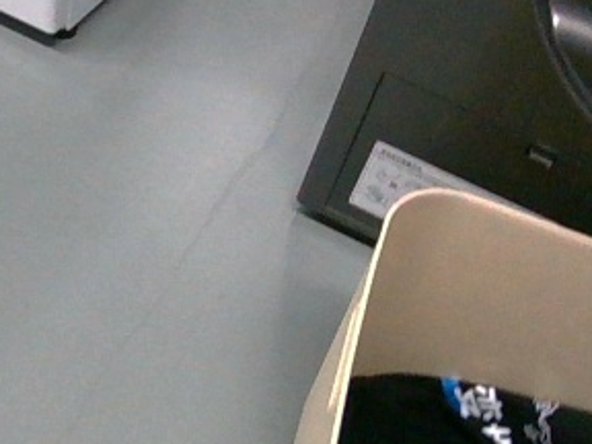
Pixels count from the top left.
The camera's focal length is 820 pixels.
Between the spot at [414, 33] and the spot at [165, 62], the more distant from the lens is the spot at [165, 62].
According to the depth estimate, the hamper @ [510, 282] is 23.4 inches from the camera.
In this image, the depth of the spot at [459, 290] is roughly 24.1 inches.
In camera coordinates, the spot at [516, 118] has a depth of 26.4 inches.
